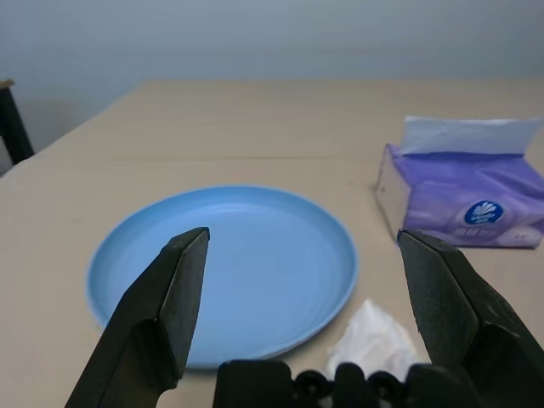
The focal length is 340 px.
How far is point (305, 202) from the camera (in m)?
0.298
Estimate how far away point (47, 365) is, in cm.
18.9
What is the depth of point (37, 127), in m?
1.406
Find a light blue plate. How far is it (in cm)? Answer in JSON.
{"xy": [280, 275], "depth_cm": 24.5}
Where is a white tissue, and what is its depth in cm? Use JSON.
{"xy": [427, 135], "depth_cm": 26.9}
